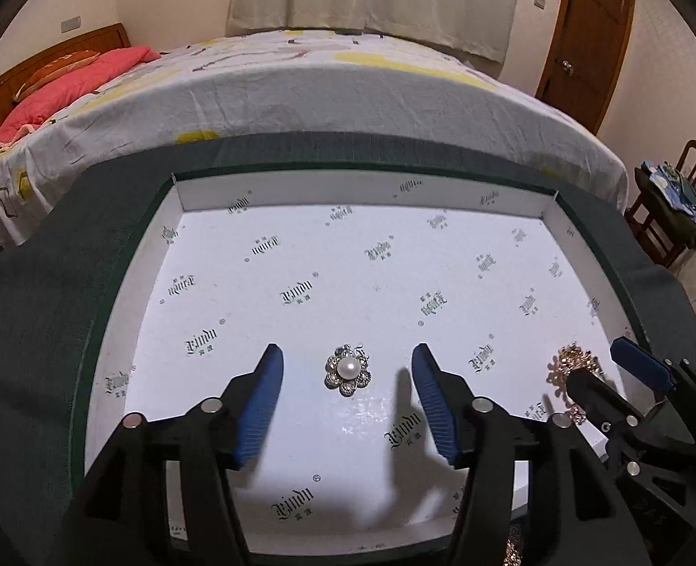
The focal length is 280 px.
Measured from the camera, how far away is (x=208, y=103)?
0.989ft

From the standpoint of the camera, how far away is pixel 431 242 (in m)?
0.187

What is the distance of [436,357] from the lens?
13.7 centimetres

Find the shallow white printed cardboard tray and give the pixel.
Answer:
(301, 240)

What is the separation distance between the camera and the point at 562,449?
0.163ft

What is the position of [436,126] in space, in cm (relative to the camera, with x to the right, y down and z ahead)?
(12.1, -21.3, 33.2)

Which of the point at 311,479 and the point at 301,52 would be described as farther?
the point at 301,52

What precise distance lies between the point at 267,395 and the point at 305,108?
1.147ft

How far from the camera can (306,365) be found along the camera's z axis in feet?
0.425

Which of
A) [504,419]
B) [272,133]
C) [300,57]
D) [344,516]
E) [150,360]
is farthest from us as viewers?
[300,57]

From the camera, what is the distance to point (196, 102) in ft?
0.978

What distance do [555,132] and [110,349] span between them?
0.575 metres

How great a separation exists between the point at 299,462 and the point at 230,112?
399mm

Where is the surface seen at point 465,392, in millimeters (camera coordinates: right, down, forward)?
(39, 37, 84)

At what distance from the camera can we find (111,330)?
4.08 inches

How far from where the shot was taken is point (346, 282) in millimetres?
161

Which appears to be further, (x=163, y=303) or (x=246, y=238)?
(x=246, y=238)

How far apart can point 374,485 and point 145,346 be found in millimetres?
134
